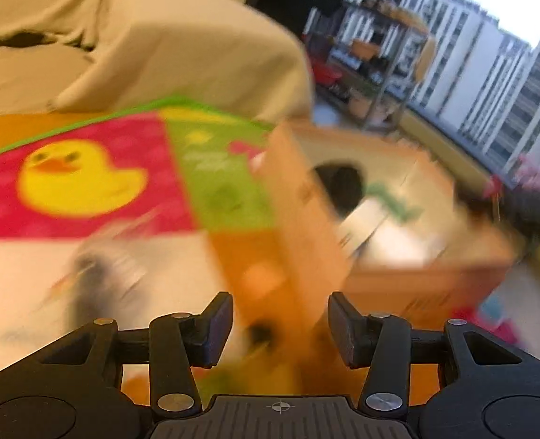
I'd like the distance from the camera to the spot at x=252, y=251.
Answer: about 28 cm
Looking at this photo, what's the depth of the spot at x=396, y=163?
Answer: about 40 cm
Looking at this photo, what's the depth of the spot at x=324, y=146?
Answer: about 37 cm
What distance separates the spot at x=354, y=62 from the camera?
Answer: about 258 cm
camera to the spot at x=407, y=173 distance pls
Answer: about 42 cm
